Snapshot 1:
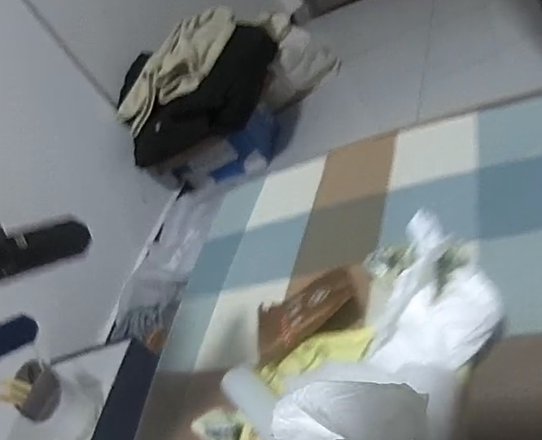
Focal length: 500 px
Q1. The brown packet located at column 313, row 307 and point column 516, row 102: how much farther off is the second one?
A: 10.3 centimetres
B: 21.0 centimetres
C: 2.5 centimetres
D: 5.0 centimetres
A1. D

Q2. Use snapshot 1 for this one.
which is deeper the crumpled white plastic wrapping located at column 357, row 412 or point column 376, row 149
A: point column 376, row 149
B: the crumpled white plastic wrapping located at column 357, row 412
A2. A

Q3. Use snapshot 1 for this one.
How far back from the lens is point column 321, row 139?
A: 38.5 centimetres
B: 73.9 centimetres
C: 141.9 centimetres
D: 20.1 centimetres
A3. C

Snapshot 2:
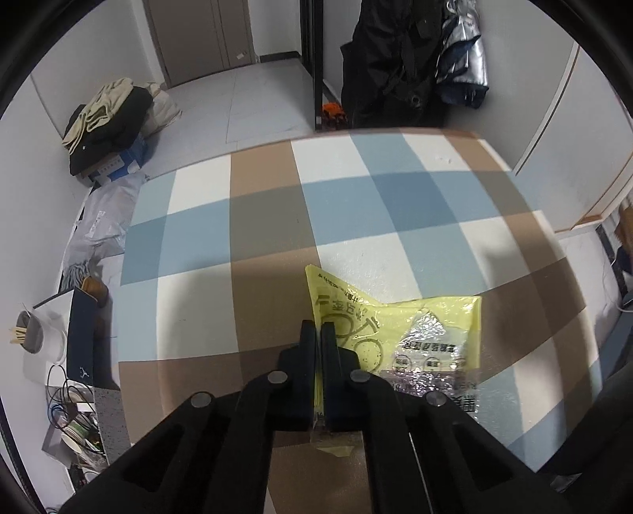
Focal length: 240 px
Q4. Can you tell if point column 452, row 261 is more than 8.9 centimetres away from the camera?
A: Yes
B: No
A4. A

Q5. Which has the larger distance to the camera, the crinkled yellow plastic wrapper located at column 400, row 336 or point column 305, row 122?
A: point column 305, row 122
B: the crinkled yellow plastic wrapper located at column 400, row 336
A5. A

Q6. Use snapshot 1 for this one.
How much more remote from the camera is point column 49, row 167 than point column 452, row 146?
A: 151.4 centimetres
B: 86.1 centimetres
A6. B

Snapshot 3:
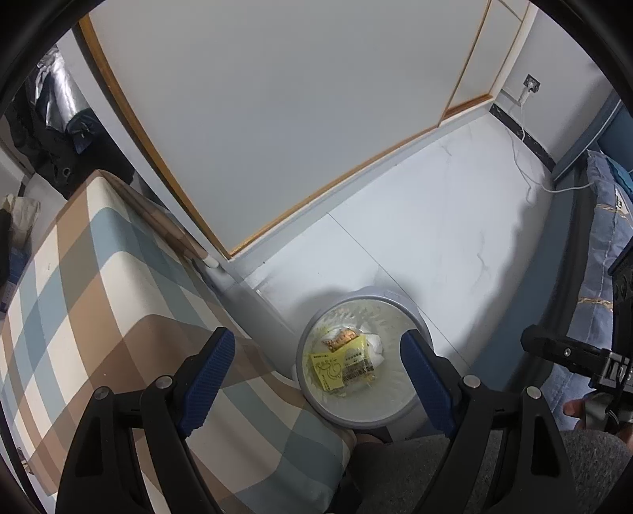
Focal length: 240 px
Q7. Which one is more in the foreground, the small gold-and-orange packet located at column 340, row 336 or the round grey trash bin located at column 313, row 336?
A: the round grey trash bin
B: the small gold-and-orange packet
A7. A

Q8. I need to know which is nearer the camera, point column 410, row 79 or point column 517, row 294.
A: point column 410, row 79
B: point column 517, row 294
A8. A

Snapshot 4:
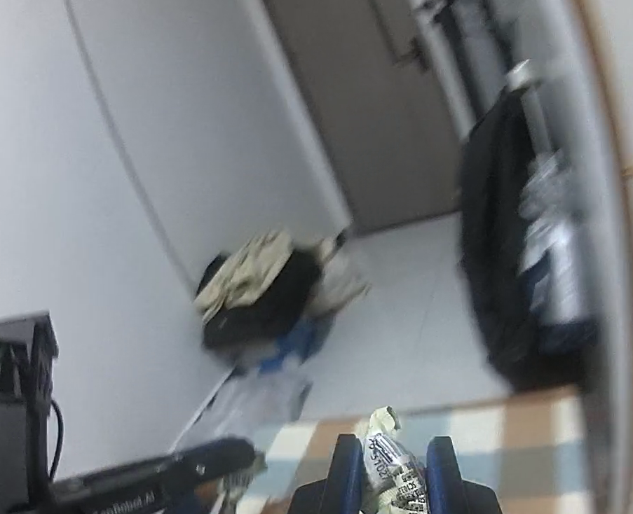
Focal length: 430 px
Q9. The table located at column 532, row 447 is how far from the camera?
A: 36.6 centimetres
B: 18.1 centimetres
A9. A

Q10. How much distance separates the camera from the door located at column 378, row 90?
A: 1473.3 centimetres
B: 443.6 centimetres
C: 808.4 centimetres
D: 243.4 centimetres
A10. D

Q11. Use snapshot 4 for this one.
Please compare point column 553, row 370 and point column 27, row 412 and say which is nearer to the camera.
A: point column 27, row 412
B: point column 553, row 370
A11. A

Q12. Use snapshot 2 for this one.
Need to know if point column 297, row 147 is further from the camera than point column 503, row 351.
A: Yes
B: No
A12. A

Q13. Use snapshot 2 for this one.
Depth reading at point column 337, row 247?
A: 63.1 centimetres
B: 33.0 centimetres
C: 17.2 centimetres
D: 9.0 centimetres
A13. C

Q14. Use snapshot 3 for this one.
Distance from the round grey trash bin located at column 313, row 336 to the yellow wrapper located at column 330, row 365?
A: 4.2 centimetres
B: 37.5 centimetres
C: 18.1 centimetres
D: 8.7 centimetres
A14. C

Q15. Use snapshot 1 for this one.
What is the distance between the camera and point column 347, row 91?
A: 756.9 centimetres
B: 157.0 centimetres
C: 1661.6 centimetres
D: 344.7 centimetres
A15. B

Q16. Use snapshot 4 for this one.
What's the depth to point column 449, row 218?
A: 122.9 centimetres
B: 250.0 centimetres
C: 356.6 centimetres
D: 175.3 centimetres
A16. B

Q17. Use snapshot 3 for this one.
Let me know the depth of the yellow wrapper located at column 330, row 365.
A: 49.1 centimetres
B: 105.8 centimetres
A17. A

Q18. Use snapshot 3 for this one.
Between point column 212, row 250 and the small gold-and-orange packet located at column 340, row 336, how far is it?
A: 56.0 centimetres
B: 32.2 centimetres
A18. B

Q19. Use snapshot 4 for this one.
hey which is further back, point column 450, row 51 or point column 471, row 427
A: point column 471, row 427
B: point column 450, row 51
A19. B

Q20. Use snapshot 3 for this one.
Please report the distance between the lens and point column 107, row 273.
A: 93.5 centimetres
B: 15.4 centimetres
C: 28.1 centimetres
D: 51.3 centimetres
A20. B

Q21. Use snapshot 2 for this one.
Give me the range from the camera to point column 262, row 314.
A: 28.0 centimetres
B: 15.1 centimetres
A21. B

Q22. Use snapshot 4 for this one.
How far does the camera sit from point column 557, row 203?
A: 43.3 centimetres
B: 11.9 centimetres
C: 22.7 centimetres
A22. A

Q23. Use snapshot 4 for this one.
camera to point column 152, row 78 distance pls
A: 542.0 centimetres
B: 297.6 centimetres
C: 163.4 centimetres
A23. C

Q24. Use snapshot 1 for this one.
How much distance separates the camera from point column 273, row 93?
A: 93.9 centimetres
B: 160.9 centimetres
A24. B

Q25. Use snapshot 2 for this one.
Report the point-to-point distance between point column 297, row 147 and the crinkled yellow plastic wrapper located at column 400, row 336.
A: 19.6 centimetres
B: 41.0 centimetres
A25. A

